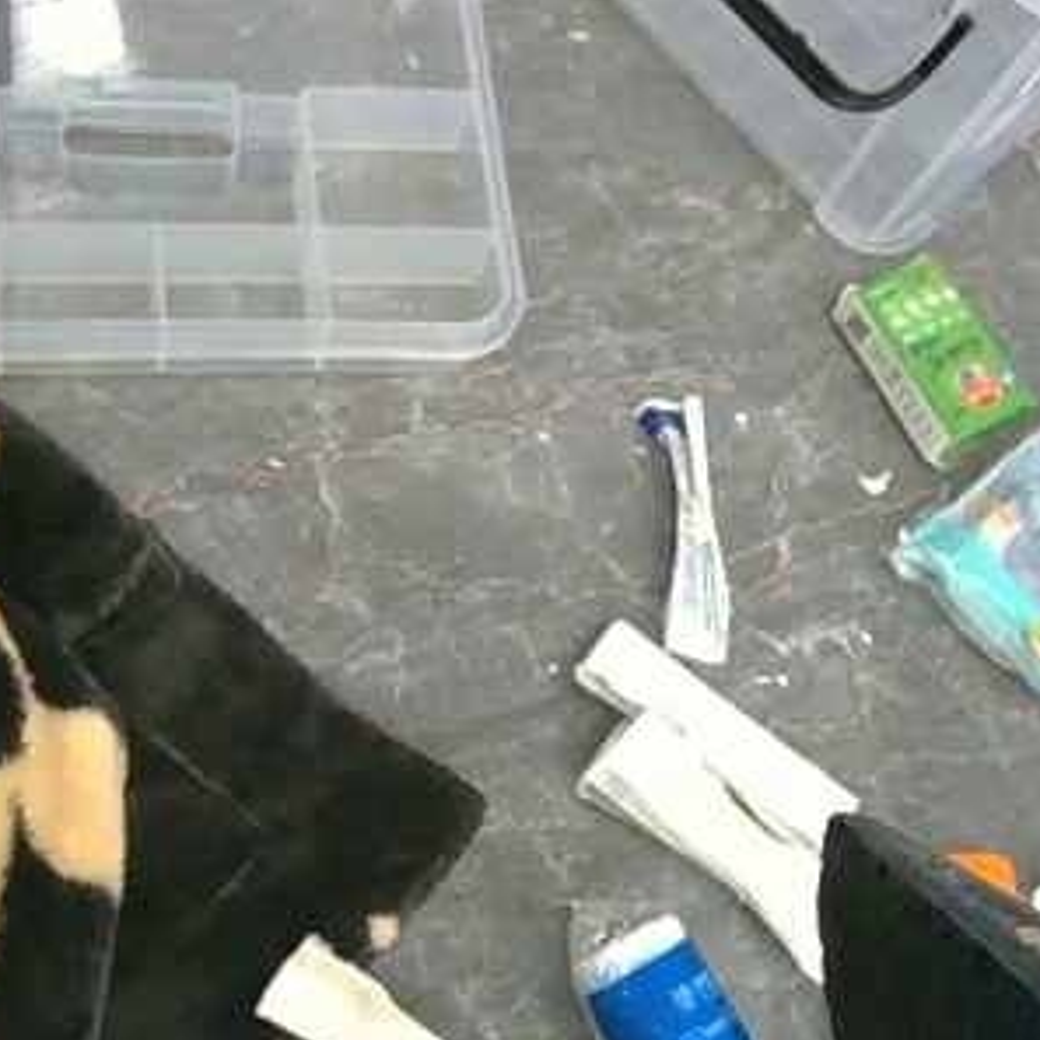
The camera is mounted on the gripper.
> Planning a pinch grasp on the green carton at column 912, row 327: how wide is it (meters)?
0.038 meters
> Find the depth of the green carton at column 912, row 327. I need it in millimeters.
461 millimeters
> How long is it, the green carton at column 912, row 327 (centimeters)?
5.7 centimeters
